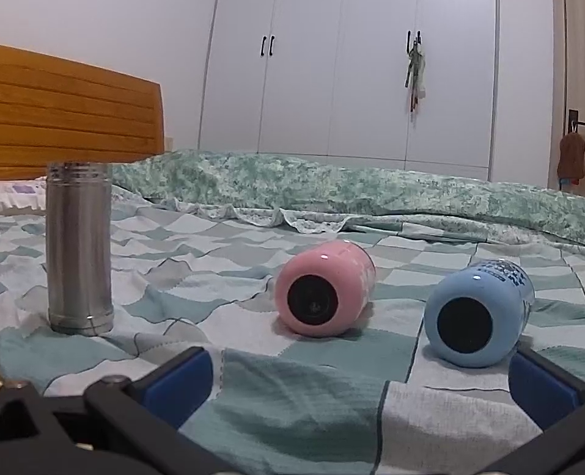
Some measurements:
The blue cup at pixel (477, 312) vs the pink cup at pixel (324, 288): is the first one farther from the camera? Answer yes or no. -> No
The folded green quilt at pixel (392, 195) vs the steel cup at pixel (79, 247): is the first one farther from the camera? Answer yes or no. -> Yes
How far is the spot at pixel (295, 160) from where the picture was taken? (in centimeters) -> Along the camera's viewing axis, the spot at pixel (295, 160) is 149.4 cm out.
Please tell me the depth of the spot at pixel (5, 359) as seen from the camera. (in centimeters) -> The z-distance from the camera to the spot at pixel (5, 359) is 27.3 cm.
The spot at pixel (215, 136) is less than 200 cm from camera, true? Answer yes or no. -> No
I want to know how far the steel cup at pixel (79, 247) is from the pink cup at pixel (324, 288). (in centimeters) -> The vector from the steel cup at pixel (79, 247) to the pink cup at pixel (324, 288) has a length of 21.6 cm.
